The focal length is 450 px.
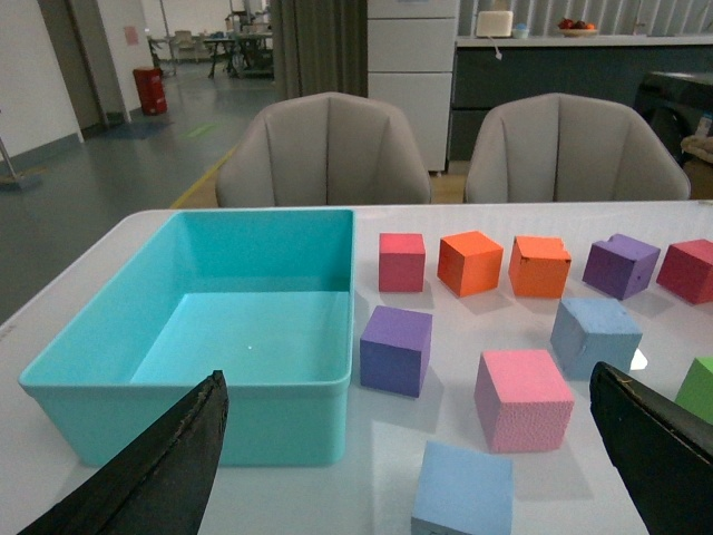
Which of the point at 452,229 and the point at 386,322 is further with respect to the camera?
the point at 452,229

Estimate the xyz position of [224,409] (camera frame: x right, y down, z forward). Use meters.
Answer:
(-0.030, 0.030, 0.100)

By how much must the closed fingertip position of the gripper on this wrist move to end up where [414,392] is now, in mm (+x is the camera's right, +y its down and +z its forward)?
(48, 92, 324)

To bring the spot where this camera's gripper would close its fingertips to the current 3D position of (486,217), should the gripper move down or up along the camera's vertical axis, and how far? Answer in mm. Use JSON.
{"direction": "up", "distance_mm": 125}

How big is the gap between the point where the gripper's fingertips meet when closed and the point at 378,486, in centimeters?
29.2

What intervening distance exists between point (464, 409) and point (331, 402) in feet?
0.531

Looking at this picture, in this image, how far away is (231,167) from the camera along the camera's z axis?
0.995 meters

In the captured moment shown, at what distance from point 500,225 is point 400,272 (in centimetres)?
30.3

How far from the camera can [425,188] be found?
95.0 cm

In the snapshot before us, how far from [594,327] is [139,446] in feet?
1.444

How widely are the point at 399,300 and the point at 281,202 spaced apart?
1.913ft

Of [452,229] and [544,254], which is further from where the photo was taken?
[452,229]

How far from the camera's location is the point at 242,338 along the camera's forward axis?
51.9 cm

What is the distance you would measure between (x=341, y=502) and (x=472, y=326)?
0.271 m

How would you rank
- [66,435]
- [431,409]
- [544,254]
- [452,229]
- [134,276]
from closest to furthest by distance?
1. [66,435]
2. [431,409]
3. [134,276]
4. [544,254]
5. [452,229]

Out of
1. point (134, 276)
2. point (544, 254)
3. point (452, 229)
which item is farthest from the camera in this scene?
point (452, 229)

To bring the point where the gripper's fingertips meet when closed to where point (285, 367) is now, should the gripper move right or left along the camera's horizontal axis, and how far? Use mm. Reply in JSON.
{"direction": "left", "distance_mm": 84}

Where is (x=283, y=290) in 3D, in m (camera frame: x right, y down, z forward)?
(-0.098, 0.022, 0.604)

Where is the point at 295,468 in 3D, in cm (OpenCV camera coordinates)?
(-5.0, 16.2, 36.8)

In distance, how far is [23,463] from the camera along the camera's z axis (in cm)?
37.6

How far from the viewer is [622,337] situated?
417 millimetres

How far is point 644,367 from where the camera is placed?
0.465 meters

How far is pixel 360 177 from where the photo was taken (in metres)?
1.043

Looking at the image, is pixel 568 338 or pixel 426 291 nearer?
pixel 568 338

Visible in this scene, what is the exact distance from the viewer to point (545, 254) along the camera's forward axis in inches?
21.84

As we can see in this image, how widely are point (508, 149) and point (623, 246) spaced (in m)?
0.528

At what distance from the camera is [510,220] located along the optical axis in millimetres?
814
